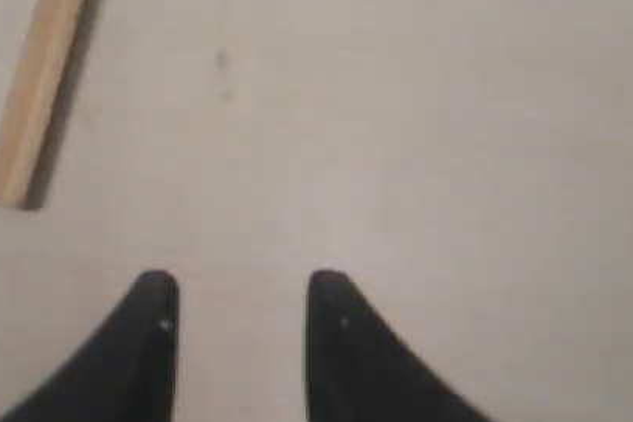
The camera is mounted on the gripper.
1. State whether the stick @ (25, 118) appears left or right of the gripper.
My answer: left.
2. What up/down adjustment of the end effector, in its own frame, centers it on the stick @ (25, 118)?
Move the gripper 1.1 in down.
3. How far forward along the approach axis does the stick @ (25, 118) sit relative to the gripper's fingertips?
That'd be 6.9 in.
